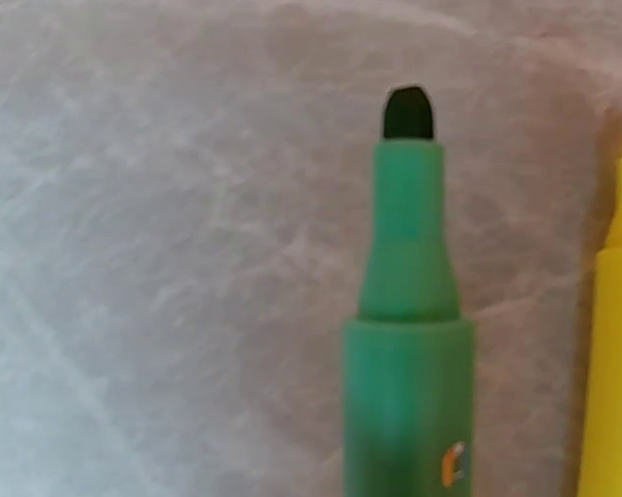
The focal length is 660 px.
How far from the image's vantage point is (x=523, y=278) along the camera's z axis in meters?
0.13

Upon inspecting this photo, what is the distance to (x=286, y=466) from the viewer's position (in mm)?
125

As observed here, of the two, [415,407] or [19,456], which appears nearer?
[415,407]

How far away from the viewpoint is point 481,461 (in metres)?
0.12

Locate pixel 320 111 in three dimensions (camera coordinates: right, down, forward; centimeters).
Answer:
(0.2, -2.8, 13.3)

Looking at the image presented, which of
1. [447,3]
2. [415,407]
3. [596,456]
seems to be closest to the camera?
[415,407]

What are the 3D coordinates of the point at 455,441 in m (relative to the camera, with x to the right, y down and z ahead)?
(0.015, 0.020, 0.066)

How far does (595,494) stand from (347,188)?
0.08 metres

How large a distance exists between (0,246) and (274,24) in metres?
0.08

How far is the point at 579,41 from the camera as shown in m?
0.13

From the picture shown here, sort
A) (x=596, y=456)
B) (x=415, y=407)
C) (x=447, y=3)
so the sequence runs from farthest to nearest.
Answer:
(x=447, y=3), (x=596, y=456), (x=415, y=407)

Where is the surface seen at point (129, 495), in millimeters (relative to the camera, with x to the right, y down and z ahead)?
(-39, 51, 126)

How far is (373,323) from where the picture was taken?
6.5 cm

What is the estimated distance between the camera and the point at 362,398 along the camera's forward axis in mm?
66

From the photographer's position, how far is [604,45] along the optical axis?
131 millimetres

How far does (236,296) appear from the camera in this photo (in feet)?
0.42

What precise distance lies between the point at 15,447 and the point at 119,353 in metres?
0.04

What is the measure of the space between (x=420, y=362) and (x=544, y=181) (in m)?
0.08

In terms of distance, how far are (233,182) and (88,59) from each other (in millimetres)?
46

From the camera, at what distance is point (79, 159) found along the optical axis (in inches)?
5.28

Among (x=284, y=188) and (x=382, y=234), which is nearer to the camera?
(x=382, y=234)
